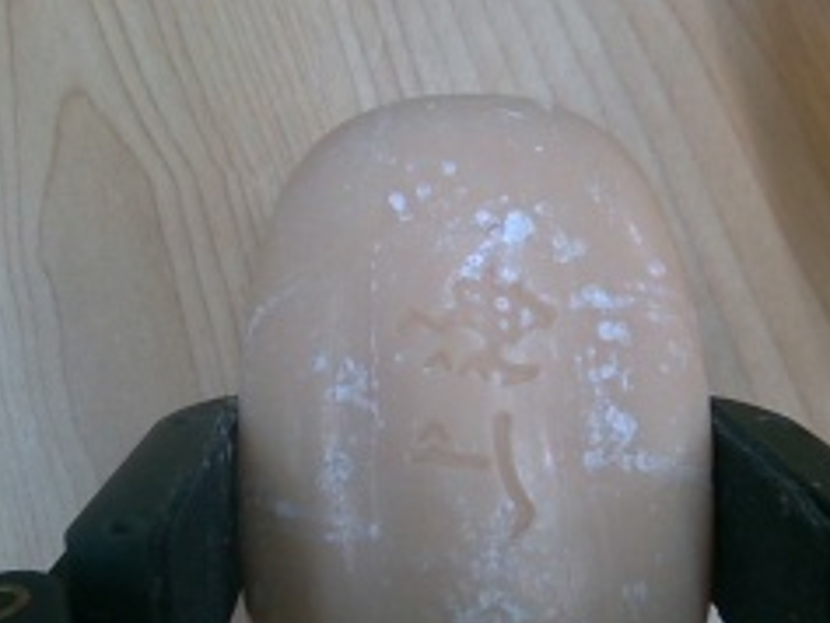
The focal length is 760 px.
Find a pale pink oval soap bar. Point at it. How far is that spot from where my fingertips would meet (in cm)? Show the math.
Where the fingertips would meet: pixel (468, 456), depth: about 11.2 cm
Pale pink oval soap bar: pixel (474, 397), depth: about 7.6 cm
Forward = object depth - fingertip depth = 7.6 - 11.2 = -3.6 cm
Right of the fingertips: about -0.2 cm
Down from the fingertips: about -0.8 cm
Straight-line distance = sqrt(forward^2 + right^2 + down^2) = sqrt((-3.6)^2 + (-0.2)^2 + (-0.8)^2) = 3.7 cm
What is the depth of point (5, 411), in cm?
13.2
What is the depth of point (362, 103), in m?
0.141
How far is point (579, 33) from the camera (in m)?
0.144
